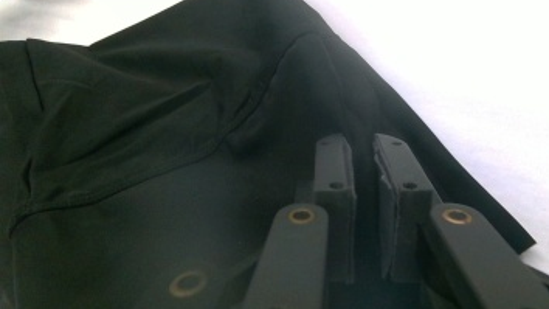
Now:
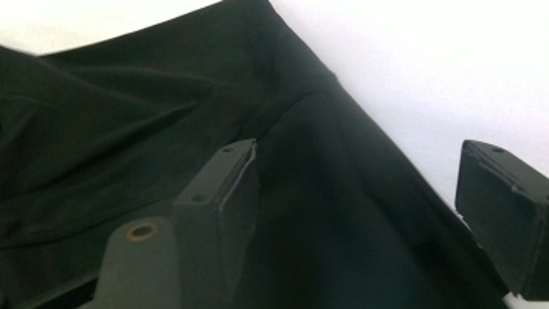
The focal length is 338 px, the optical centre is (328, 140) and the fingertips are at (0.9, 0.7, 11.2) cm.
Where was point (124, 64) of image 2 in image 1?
[147, 41]
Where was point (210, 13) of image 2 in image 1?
out of view
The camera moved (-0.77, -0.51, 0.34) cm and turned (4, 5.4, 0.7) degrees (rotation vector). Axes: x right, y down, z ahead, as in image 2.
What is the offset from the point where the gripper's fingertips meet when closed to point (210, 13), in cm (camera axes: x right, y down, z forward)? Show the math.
In image 1: out of view, so can't triangulate
Estimated depth ≈ 23.0 cm
Right of the camera = (x − centre x) × depth ÷ focal length = (210 − 328) × 23.0 ÷ 338 = -8.0 cm
Down from the camera = (y − centre y) × depth ÷ focal length = (13 − 140) × 23.0 ÷ 338 = -8.6 cm
Offset = (right, down, depth) − fingertips = (-8.0, -8.6, 23.0) − (0.9, 0.7, 11.2) = (-8.9, -9.3, 11.8) cm
Would the fingertips close on that exact spot? no
